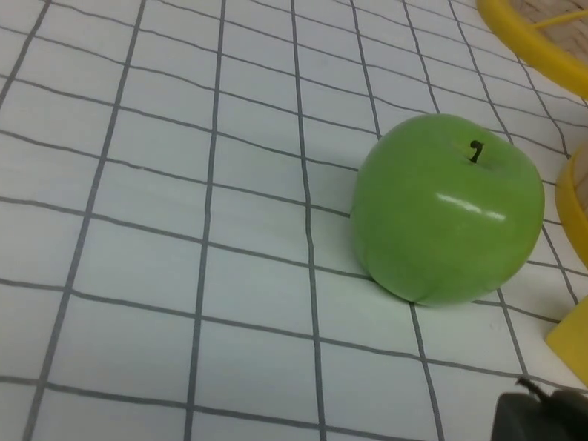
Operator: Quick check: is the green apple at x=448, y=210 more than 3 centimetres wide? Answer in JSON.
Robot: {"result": true}
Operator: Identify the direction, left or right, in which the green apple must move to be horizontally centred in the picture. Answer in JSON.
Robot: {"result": "left"}
